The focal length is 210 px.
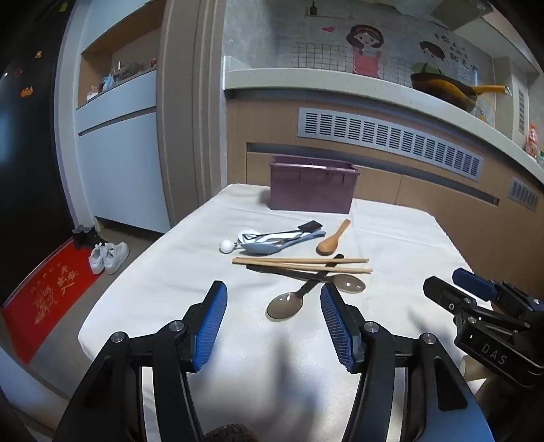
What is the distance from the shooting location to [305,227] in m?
0.393

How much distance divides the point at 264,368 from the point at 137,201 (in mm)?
1127

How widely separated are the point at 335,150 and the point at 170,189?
46.5cm

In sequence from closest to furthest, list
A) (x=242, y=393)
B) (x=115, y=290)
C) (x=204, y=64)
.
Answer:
(x=242, y=393) < (x=115, y=290) < (x=204, y=64)

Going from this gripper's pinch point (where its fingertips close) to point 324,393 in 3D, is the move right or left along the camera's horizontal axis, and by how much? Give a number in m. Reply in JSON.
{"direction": "right", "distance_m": 0.046}

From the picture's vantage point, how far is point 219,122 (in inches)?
18.41

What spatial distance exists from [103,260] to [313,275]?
1163mm

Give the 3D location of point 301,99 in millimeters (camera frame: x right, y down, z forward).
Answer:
(71, -333, 456)

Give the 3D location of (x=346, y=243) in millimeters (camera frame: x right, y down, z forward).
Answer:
(130, 25, 355)

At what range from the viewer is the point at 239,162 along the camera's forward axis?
58.5 cm

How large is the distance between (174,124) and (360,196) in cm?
53.4

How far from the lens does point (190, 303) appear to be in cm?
22.3

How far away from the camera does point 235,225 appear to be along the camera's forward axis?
0.388 meters

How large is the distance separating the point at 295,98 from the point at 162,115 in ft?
1.142

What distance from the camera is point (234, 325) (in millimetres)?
206

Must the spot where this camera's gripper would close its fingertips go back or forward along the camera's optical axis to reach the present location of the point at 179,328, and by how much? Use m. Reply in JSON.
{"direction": "back", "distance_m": 0.058}

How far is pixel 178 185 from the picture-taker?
0.523 metres

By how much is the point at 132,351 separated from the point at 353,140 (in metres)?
0.565

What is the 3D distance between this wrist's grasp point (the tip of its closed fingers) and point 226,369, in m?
0.108

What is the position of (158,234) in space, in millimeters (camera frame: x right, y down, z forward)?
(-745, 27, 1220)

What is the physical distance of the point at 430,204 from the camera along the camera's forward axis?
19.40 inches

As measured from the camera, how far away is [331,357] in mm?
174

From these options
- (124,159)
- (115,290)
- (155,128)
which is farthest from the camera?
(124,159)

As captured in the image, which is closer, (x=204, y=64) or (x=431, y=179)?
(x=204, y=64)

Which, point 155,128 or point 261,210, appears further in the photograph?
point 155,128

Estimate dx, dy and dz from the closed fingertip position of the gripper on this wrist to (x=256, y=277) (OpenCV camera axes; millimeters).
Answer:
(-21, 29, 143)

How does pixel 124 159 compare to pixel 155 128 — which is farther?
pixel 124 159
